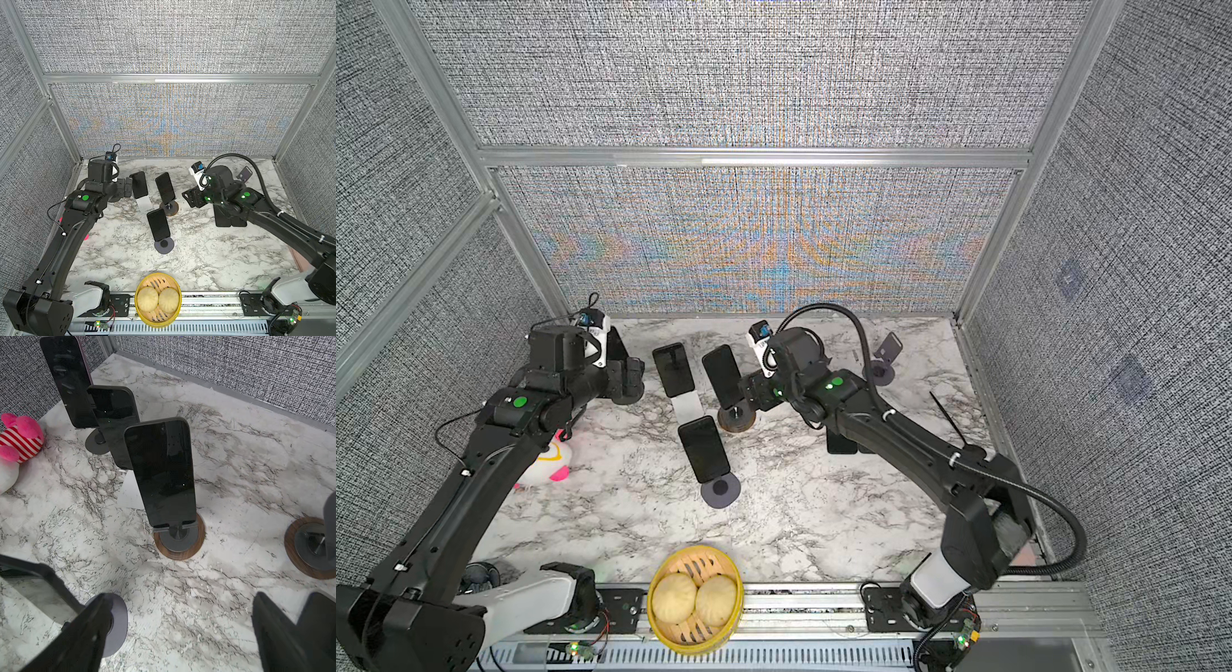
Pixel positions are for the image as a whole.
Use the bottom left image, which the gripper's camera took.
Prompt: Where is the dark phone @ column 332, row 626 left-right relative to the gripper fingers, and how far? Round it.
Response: Best guess: 21 cm to the right.

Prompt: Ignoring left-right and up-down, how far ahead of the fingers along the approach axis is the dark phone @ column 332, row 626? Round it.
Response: About 9 cm.

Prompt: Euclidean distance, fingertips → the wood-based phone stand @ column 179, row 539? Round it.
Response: About 24 cm straight-line.

